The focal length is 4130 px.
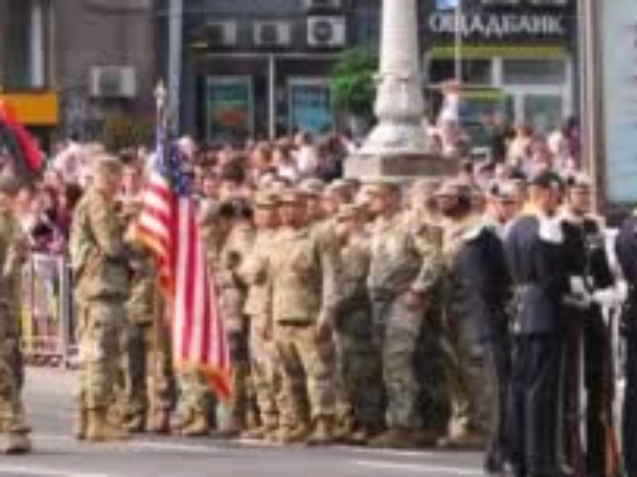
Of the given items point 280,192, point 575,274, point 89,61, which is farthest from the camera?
point 89,61

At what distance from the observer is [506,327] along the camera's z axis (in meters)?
24.2

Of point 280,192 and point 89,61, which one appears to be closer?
point 280,192

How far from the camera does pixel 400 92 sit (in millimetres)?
34821

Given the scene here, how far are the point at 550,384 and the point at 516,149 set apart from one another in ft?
54.2

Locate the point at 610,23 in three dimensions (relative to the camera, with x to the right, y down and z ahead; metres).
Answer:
(2.03, -1.50, 28.78)

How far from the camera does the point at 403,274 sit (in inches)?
1046

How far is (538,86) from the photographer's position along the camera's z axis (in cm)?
6399

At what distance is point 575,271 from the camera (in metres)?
23.7

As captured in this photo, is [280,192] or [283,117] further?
[283,117]

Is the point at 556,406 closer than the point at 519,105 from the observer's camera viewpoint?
Yes

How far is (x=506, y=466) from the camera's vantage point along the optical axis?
79.4 ft

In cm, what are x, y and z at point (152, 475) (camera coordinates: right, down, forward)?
(-94, 134, 2337)

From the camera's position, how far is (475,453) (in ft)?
86.4

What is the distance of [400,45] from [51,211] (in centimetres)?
329

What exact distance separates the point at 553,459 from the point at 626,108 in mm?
5869

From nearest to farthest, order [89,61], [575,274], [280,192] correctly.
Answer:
[575,274] → [280,192] → [89,61]

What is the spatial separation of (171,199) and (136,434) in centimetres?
167

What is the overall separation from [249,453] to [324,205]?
2.52 meters

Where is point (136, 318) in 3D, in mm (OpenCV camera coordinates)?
(-1221, 537, 27729)

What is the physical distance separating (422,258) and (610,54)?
3073 millimetres

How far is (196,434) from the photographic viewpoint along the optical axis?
27491 millimetres

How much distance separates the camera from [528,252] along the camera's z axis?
23.7 metres
